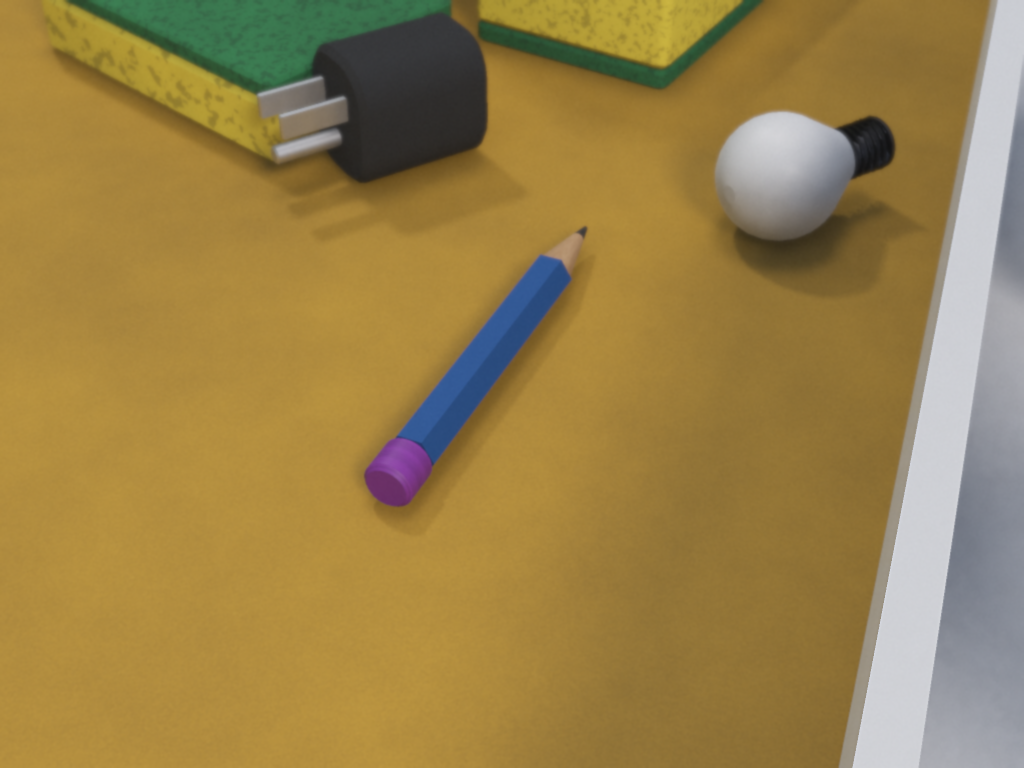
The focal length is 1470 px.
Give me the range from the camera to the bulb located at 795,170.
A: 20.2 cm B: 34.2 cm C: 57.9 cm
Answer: B: 34.2 cm
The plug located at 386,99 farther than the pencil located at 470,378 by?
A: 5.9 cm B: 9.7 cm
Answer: A: 5.9 cm
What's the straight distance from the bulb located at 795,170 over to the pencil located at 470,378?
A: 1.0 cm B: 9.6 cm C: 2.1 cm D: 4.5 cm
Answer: B: 9.6 cm
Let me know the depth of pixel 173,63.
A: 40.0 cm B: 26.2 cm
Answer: A: 40.0 cm
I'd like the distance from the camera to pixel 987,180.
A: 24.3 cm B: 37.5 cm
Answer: A: 24.3 cm
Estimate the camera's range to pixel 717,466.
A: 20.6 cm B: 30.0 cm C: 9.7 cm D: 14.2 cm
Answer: B: 30.0 cm
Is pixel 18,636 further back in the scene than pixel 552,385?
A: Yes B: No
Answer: B: No
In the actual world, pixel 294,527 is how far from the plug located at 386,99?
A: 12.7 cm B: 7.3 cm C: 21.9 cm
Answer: A: 12.7 cm
